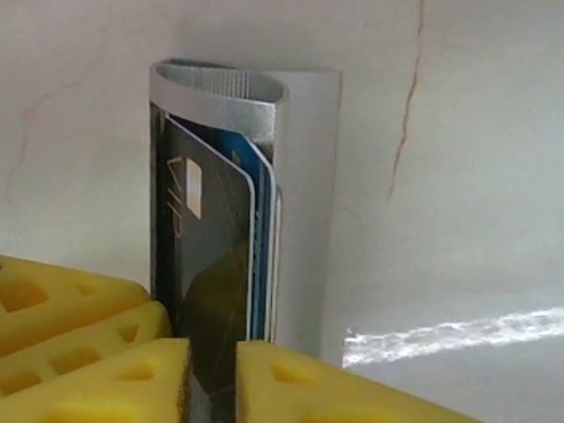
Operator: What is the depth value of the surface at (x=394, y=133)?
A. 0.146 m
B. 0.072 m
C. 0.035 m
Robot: A
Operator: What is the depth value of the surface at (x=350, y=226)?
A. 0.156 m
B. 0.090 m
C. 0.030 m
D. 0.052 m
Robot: A
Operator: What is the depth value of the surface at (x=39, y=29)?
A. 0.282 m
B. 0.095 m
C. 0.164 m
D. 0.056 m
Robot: C
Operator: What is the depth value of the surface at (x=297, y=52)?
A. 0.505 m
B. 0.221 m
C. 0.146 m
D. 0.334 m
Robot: C
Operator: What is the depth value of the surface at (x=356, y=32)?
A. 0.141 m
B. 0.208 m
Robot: A
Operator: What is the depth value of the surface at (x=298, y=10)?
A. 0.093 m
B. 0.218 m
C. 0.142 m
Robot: C
